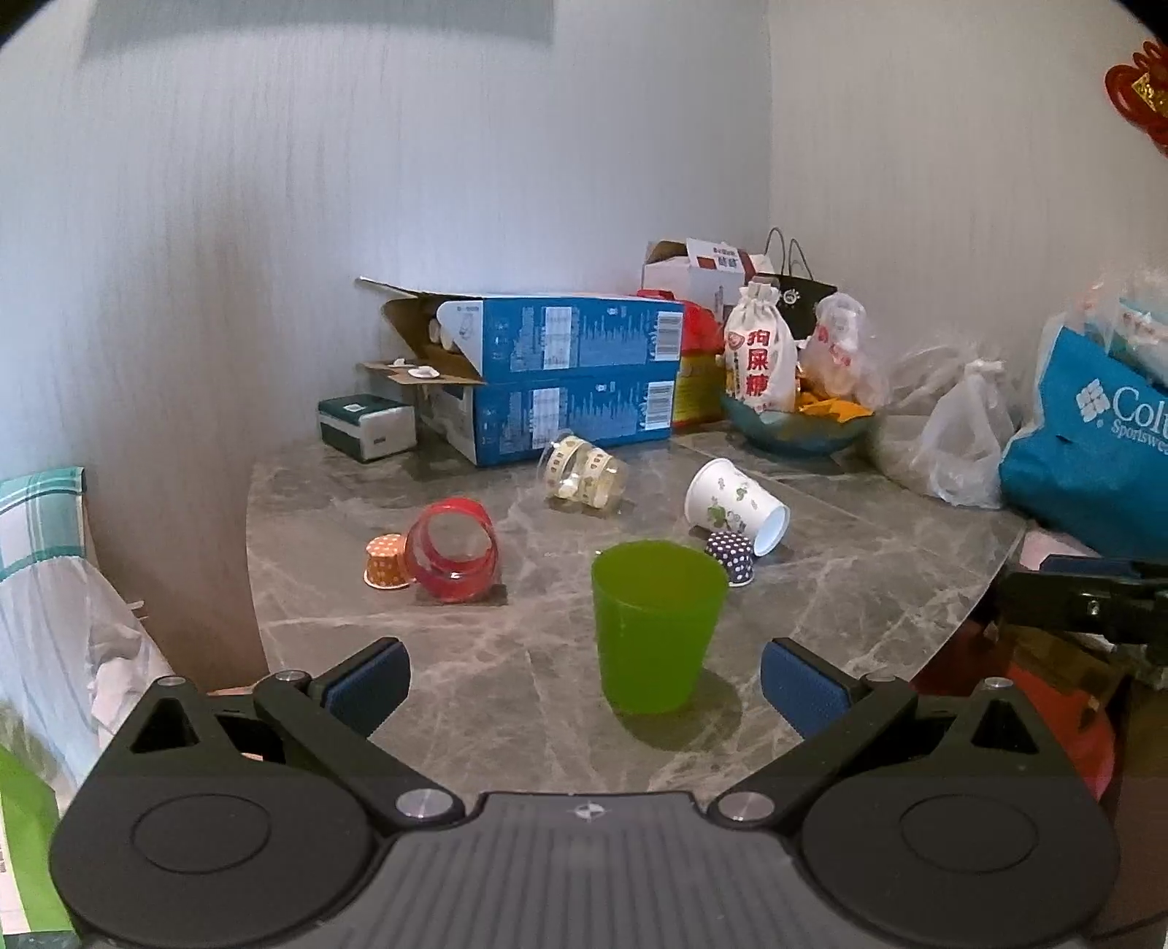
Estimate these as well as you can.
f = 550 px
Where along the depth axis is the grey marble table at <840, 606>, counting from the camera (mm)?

392

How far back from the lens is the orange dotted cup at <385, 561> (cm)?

39.2

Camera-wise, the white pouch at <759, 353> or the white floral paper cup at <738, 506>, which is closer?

white floral paper cup

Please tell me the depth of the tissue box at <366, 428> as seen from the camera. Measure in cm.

63.7

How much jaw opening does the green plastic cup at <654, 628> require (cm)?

6.2

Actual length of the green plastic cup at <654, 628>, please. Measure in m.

0.100

